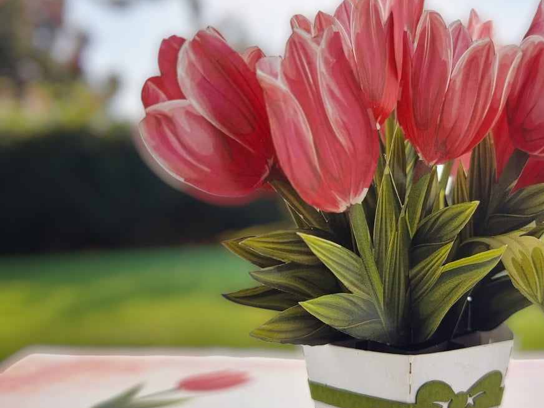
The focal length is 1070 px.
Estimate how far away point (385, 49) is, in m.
0.282
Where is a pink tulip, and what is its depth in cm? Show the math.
Position in the image: (320, 120)
Endpoints: (296, 29), (343, 210)
Size in the image = sqrt((343 - 296)^2 + (210 - 29)^2) = 187 px
Physical size: about 4.8 cm
Distance from the camera = focal length * physical size / size in the image = 1070 * 4.8 / 187 = 27.5 cm
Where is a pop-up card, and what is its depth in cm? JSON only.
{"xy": [399, 208], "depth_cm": 30.1}
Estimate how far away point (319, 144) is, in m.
0.272
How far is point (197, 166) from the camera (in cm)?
29.1
